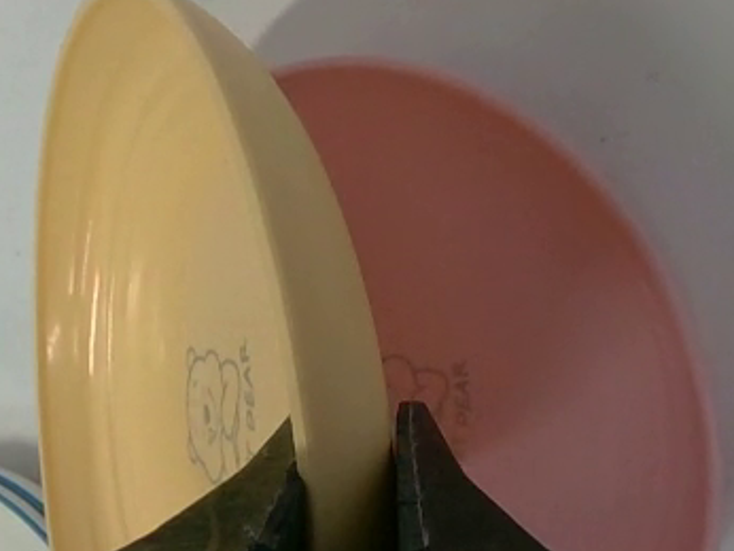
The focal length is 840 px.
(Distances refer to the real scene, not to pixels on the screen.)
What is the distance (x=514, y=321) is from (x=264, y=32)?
118 millimetres

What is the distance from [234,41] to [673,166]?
0.351ft

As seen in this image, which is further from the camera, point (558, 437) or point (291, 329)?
point (558, 437)

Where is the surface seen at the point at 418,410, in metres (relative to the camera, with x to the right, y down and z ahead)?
(0.009, 0.022, 0.136)

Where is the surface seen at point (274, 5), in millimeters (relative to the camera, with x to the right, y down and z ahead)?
(-28, -81, 255)

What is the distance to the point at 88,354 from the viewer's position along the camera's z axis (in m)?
0.257

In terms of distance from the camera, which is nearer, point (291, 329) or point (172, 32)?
point (291, 329)

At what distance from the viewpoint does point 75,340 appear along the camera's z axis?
0.257 metres

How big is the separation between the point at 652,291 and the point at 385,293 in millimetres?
77

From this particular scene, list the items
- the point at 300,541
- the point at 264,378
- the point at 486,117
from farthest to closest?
the point at 486,117 → the point at 264,378 → the point at 300,541

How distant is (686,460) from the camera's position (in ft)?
0.649

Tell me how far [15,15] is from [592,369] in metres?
0.255

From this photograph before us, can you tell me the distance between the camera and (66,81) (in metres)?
0.219

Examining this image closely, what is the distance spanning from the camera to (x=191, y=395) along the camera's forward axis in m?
0.218

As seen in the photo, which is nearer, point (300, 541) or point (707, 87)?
point (300, 541)

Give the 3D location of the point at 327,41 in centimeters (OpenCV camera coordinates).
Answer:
(-1.1, -6.8, 24.6)

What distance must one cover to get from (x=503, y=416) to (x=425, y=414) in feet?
0.322

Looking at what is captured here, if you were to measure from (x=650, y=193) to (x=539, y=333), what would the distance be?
4.5 cm

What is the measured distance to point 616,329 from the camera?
205 mm

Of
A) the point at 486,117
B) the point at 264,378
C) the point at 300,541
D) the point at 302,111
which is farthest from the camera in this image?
the point at 302,111

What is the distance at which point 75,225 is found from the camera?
24.6 cm

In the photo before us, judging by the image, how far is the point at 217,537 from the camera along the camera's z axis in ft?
0.279

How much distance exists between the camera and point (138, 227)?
0.231 metres
